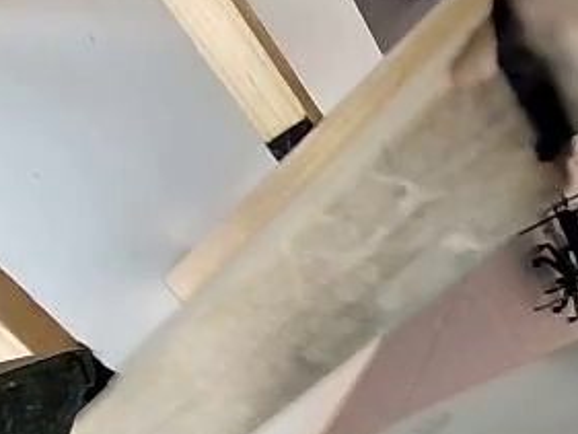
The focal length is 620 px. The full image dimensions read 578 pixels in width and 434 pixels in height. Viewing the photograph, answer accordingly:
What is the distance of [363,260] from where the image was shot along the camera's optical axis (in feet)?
0.253

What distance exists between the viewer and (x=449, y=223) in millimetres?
80

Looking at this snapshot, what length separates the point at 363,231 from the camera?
7.7cm

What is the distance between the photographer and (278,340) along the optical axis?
0.083 metres

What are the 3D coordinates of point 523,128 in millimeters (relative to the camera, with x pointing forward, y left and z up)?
(75, -28, 10)

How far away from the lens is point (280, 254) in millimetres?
78

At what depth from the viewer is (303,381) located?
84 mm

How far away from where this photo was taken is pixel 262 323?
3.24 inches

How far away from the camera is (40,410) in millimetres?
85

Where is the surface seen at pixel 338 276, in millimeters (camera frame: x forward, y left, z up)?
(77, -6, -7)

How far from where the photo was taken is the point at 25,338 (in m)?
0.107

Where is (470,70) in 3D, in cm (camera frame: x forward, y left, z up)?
(7.5, -2.1, 1.7)
